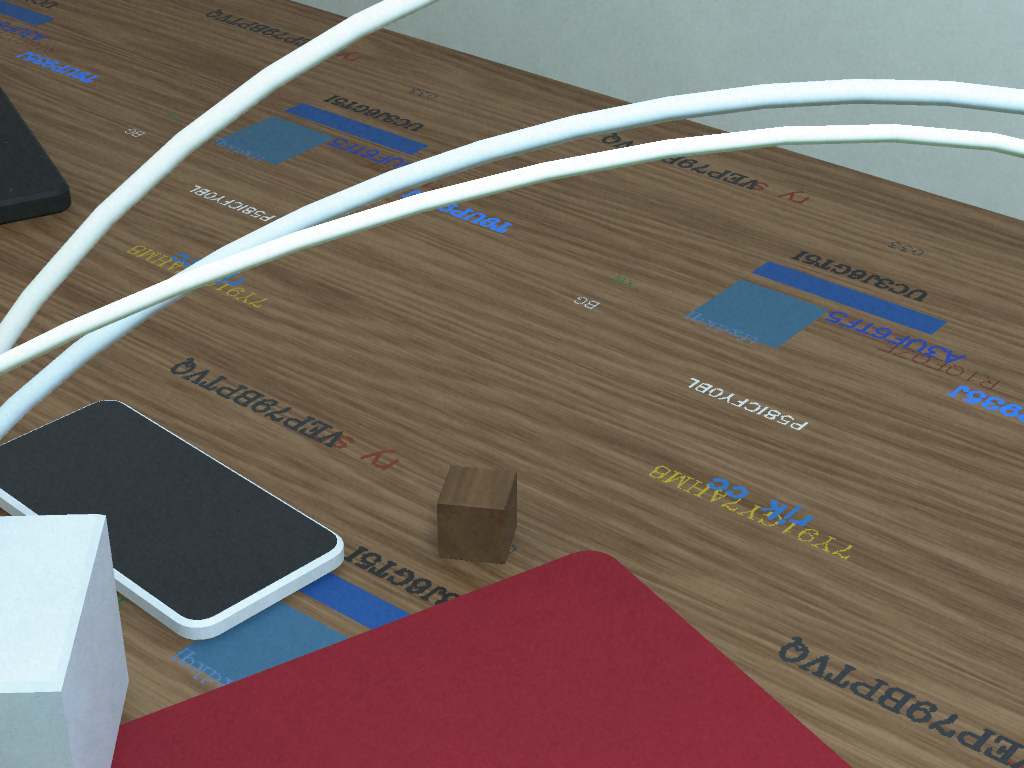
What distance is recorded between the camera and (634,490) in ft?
2.308

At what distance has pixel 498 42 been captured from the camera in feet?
3.459

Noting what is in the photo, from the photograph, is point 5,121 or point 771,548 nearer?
point 771,548

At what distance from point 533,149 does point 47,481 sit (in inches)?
10.87

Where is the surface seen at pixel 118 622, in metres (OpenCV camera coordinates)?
(-0.121, 0.073, 0.594)

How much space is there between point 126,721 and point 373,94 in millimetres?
500

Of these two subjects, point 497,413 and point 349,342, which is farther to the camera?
point 349,342

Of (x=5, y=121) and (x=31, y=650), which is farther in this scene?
(x=5, y=121)

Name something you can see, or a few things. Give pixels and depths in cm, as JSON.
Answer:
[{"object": "phone", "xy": [168, 517], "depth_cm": 67.6}]

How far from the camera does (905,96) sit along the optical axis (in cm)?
48.4

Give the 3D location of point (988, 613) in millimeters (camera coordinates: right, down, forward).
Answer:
(158, 76, 640)

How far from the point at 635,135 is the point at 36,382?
49.9 cm

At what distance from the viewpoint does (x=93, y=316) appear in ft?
1.406

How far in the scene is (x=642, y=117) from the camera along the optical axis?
1.626ft

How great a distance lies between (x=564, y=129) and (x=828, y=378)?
0.300 metres

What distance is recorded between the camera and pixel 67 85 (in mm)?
1037

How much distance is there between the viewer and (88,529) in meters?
0.567

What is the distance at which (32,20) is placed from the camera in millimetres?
1121
